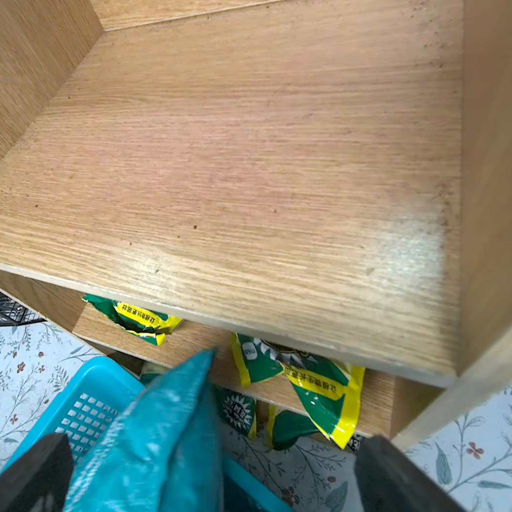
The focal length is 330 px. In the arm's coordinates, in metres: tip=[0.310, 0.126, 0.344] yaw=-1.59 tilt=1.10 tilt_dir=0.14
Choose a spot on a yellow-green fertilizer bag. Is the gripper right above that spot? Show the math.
Yellow-green fertilizer bag: at (327, 381)
Going straight down, the gripper lands at: (307, 498)
Error right in the picture ≈ 0.035 m
Error up in the picture ≈ 0.055 m
Picture right, in the arm's axes = (cos(yaw), sin(yaw)) = (cos(-1.59), sin(-1.59)) = (-0.019, -1.000)
Picture up, in the arm's axes = (-sin(yaw), cos(yaw)) = (1.000, -0.019)
Move = error right × picture right + error up × picture up = 0.035 × (-0.019, -1.000) + 0.055 × (1.000, -0.019) = (0.054, -0.036) m
Target = tip + move = (0.310, 0.126) + (0.054, -0.036) = (0.364, 0.090) m
Distance to move = √(0.054² + (-0.036)²) = 0.065 m
Lined up (within 0.02 m)? 0.065 ≥ 0.02, so no
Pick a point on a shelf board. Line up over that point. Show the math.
Shelf board: at (229, 181)
Going straight down, the gripper lands at: (307, 498)
Error right in the picture ≈ 0.000 m
Error up in the picture ≈ 0.120 m
Picture right, in the arm's axes = (cos(yaw), sin(yaw)) = (cos(-1.59), sin(-1.59)) = (-0.019, -1.000)
Picture up, in the arm's axes = (-sin(yaw), cos(yaw)) = (1.000, -0.019)
Move = error right × picture right + error up × picture up = 0.000 × (-0.019, -1.000) + 0.120 × (1.000, -0.019) = (0.120, -0.002) m
Target = tip + move = (0.310, 0.126) + (0.120, -0.002) = (0.430, 0.124) m
Distance to move = √(0.120² + (-0.002)²) = 0.120 m
Lined up already (within 0.02 m)? 0.120 ≥ 0.02, so no
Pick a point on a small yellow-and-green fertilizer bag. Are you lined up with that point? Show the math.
Small yellow-and-green fertilizer bag: at (147, 324)
Going straight down, the gripper lands at: (307, 498)
Error right in the picture ≈ -0.105 m
Error up in the picture ≈ 0.111 m
Picture right, in the arm's axes = (cos(yaw), sin(yaw)) = (cos(-1.59), sin(-1.59)) = (-0.019, -1.000)
Picture up, in the arm's axes = (-sin(yaw), cos(yaw)) = (1.000, -0.019)
Move = error right × picture right + error up × picture up = -0.105 × (-0.019, -1.000) + 0.111 × (1.000, -0.019) = (0.113, 0.103) m
Target = tip + move = (0.310, 0.126) + (0.113, 0.103) = (0.423, 0.229) m
Distance to move = √(0.113² + 0.103²) = 0.153 m
Lined up (within 0.02 m)? 0.153 ≥ 0.02, so no
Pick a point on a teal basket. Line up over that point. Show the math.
Teal basket: at (101, 389)
Going straight down, the gripper lands at: (307, 498)
Error right in the picture ≈ -0.228 m
Error up in the picture ≈ 0.101 m
Picture right, in the arm's axes = (cos(yaw), sin(yaw)) = (cos(-1.59), sin(-1.59)) = (-0.019, -1.000)
Picture up, in the arm's axes = (-sin(yaw), cos(yaw)) = (1.000, -0.019)
Move = error right × picture right + error up × picture up = -0.228 × (-0.019, -1.000) + 0.101 × (1.000, -0.019) = (0.105, 0.226) m
Target = tip + move = (0.310, 0.126) + (0.105, 0.226) = (0.415, 0.352) m
Distance to move = √(0.105² + 0.226²) = 0.249 m
Lined up already (within 0.02 m)? 0.249 ≥ 0.02, so no
